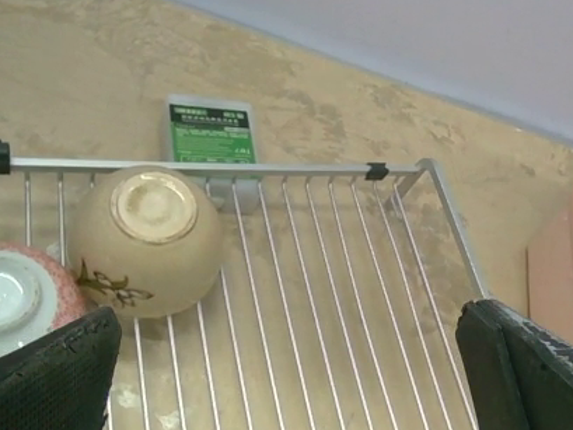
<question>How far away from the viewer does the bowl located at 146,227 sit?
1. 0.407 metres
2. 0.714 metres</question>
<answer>1</answer>
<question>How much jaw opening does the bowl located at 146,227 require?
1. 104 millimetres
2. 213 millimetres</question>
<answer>1</answer>
